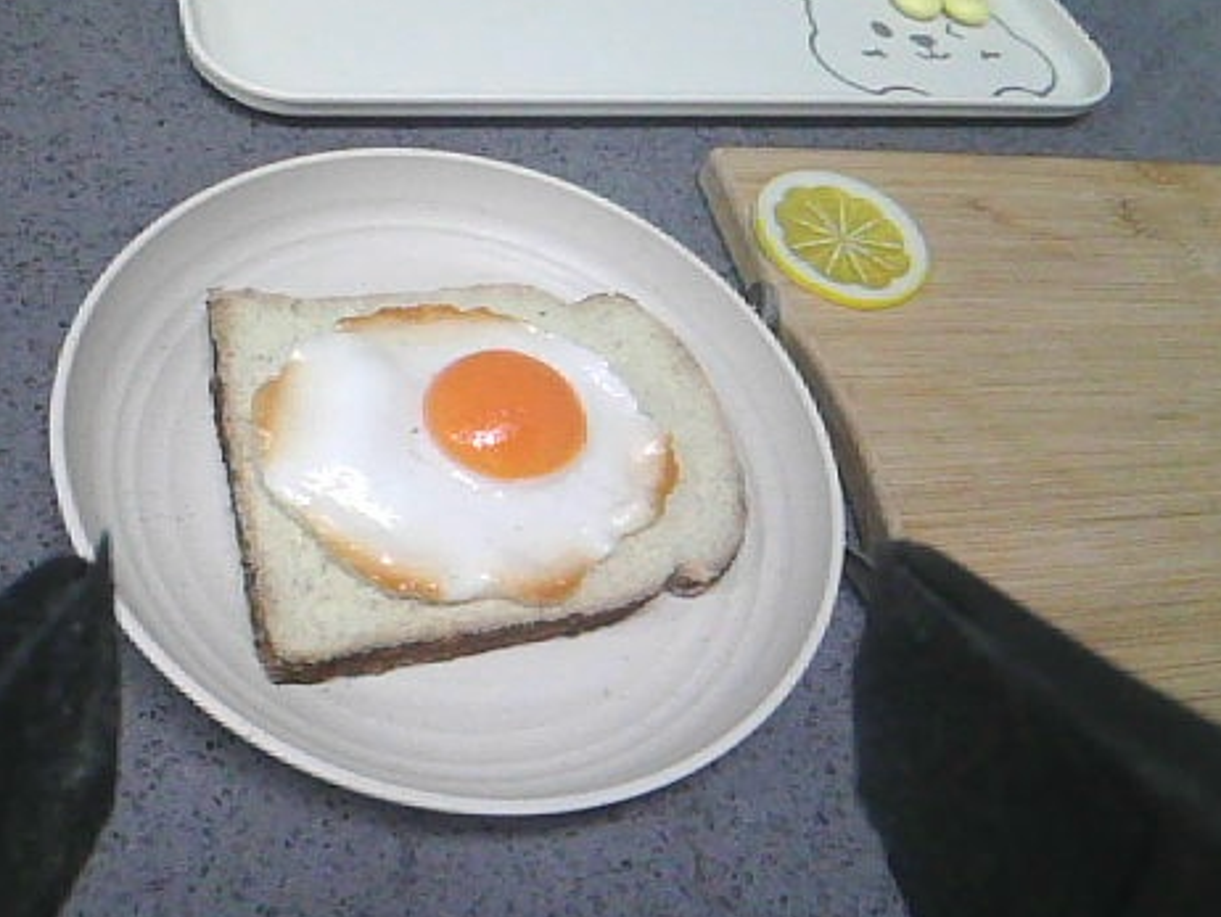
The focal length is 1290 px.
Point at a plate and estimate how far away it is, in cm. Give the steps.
Position in the image: (561, 725)
Edges: (86, 301), (807, 662)
Size in the image = sqrt((807 - 86)^2 + (662 - 301)^2) = 806 px
Real size: about 19.4 cm
Depth = focal length * real size / size in the image = 1290 * 19.4 / 806 = 31.0 cm
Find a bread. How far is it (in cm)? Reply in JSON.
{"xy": [326, 624], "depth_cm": 29.1}
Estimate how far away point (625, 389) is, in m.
0.349
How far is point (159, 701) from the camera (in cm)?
28.9
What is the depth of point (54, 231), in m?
0.371
